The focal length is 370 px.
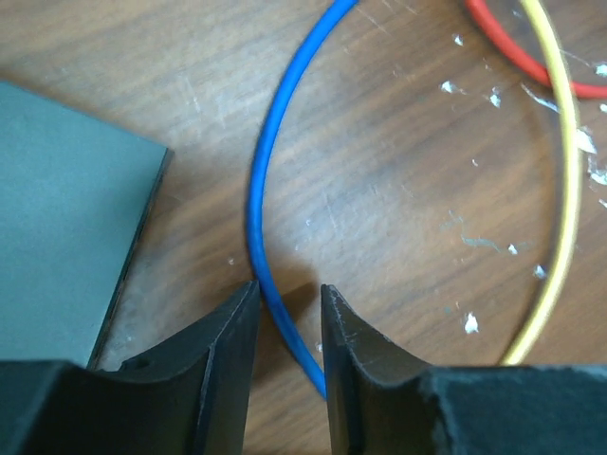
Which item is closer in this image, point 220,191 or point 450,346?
point 220,191

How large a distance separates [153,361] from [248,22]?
120 mm

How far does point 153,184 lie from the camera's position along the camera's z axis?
11.2 cm

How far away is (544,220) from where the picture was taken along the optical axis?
0.617 ft

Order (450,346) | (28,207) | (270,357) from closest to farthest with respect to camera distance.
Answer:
(28,207) < (270,357) < (450,346)

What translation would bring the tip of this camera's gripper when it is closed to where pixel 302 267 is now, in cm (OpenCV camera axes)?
(0.5, -0.9, 0.8)

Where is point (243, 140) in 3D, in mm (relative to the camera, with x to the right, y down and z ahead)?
(-25, -34, 141)

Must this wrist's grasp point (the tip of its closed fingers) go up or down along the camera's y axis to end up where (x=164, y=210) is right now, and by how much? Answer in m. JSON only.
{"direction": "up", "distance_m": 0.032}

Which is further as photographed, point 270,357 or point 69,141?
point 270,357

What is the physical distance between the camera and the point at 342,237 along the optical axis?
15.9cm

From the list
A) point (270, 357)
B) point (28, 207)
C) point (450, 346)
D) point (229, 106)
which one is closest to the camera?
point (28, 207)

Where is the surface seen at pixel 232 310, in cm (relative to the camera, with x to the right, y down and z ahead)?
(-2.3, 2.4, 11.0)

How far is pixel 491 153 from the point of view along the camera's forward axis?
17.3 centimetres

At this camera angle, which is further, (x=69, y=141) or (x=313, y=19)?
(x=313, y=19)

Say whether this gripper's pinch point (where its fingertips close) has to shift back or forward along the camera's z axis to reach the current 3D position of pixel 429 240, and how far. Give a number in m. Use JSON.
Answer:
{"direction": "forward", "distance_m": 0.023}

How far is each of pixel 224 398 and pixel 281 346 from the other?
0.251 feet

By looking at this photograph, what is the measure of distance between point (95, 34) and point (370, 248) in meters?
0.129

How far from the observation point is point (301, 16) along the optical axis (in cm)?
13.9

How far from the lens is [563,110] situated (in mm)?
172

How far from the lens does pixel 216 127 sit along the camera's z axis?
13.7cm

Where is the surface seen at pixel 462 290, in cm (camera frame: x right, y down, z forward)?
(7.5, 2.9, 18.1)

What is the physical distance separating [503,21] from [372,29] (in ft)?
0.211

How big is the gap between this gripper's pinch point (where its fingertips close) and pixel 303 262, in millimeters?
14

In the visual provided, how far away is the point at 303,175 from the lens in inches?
5.89

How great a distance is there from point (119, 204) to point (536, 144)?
0.605 feet

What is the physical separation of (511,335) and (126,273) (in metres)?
0.189

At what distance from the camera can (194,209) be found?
140mm
